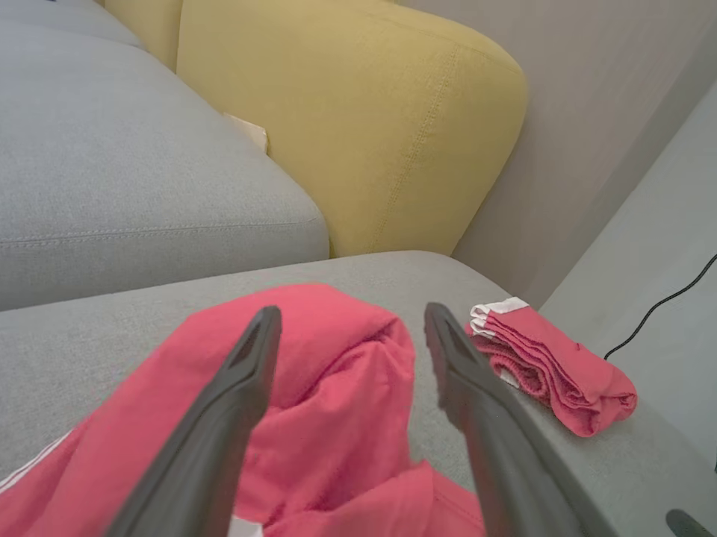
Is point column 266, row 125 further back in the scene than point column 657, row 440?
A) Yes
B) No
A)
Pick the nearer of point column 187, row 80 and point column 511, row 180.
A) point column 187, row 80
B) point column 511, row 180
B)
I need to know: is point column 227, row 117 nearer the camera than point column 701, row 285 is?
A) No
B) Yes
A)
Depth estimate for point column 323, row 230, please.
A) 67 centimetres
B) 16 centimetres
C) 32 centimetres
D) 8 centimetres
A)
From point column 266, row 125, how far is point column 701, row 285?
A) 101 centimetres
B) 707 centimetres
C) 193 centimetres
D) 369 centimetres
A)
